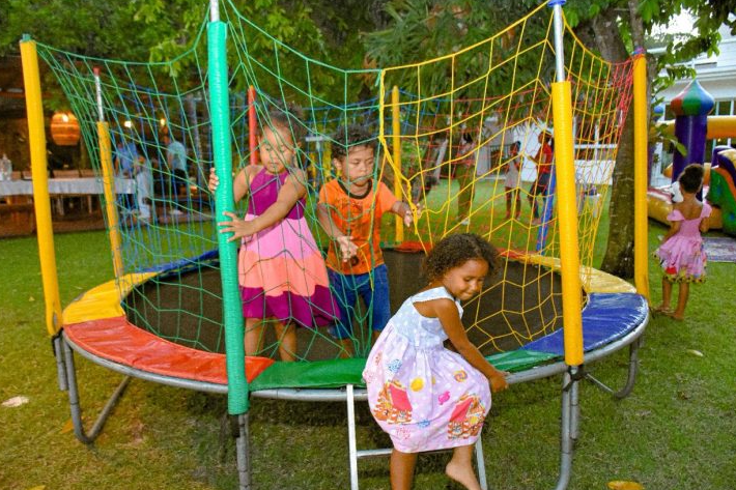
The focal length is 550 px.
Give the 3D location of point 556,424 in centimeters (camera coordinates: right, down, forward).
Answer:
(82, 79, 241)

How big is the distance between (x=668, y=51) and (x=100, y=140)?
171 inches

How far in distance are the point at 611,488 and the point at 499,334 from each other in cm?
102

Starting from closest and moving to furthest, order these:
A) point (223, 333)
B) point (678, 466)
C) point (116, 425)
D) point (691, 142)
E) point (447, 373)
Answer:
point (447, 373), point (678, 466), point (116, 425), point (223, 333), point (691, 142)

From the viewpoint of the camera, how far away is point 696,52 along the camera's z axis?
15.3 ft

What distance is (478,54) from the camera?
4635 mm

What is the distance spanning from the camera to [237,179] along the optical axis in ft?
7.65

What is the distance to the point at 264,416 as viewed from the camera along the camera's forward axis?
2558mm

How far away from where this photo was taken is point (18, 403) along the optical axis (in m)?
2.66

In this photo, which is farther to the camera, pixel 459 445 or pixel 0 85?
pixel 0 85

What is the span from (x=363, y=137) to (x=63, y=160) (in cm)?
1455

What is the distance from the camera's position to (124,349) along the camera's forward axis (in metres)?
2.10

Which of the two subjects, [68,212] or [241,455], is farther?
[68,212]

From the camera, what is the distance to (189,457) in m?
2.22

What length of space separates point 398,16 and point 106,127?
3.14 meters

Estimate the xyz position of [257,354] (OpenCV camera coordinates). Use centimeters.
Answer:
(-49, 49, 244)

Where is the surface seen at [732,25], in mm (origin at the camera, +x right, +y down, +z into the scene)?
(2637, -1590, 3948)

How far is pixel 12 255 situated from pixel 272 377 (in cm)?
586

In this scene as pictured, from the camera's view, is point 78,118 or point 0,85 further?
point 0,85

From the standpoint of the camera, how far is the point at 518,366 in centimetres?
189

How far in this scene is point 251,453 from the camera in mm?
2252

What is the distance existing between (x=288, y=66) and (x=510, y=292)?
4.73 m

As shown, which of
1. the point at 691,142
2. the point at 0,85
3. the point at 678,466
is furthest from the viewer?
the point at 0,85
